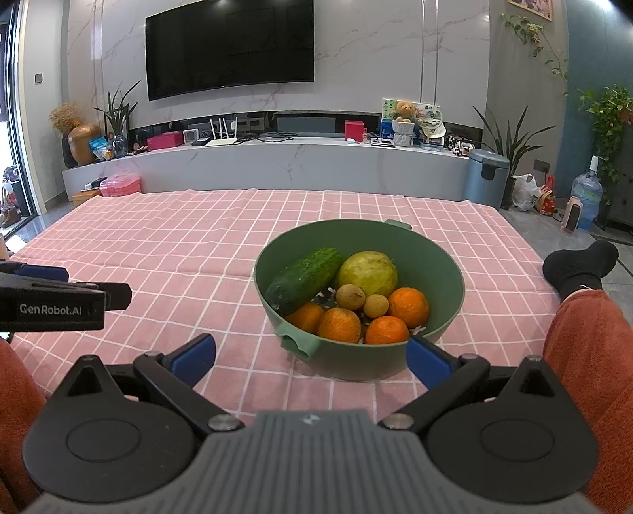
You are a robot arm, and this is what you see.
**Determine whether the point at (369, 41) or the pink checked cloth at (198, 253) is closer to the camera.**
the pink checked cloth at (198, 253)

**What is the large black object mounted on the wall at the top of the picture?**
It is a flat-screen television.

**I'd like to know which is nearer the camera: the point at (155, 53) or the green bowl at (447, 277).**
the green bowl at (447, 277)

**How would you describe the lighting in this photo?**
Bright and fairly even

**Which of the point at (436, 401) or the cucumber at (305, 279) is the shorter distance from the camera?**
the point at (436, 401)

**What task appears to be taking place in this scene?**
Handling produce with a gripper

